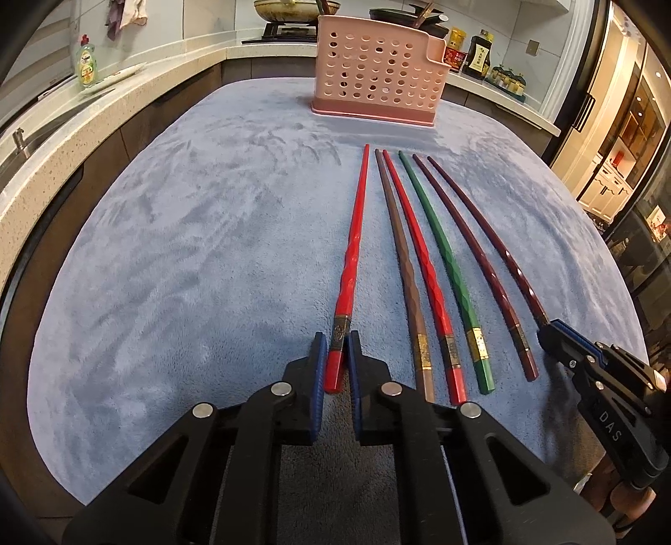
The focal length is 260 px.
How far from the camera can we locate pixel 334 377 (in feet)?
0.381

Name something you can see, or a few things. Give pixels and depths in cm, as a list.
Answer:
- maroon chopstick (482, 258): 17.2 cm
- cloth (188, 251): 15.0 cm
- pink perforated holder (377, 75): 26.0 cm
- green chopstick (449, 259): 16.6 cm
- brown chopstick (402, 260): 16.2 cm

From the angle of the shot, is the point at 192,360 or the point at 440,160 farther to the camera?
the point at 440,160

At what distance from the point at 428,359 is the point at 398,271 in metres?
0.059

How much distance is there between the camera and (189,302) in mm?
130

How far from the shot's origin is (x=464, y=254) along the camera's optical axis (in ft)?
0.579

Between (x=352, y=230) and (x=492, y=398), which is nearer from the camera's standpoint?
(x=492, y=398)

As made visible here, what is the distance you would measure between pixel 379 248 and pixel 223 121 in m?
0.274

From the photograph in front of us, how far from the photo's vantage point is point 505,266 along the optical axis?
0.575 ft

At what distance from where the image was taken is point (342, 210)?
0.187 m

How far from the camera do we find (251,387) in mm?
110

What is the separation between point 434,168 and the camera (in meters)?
0.246

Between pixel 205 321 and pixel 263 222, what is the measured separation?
0.079 meters

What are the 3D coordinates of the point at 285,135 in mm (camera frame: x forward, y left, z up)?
(252, 55, 151)

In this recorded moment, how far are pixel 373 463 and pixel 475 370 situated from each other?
0.076m

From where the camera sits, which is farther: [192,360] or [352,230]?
[352,230]

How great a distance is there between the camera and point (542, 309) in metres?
0.150

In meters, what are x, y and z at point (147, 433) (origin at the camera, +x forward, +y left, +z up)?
(0.084, 0.095, -0.081)
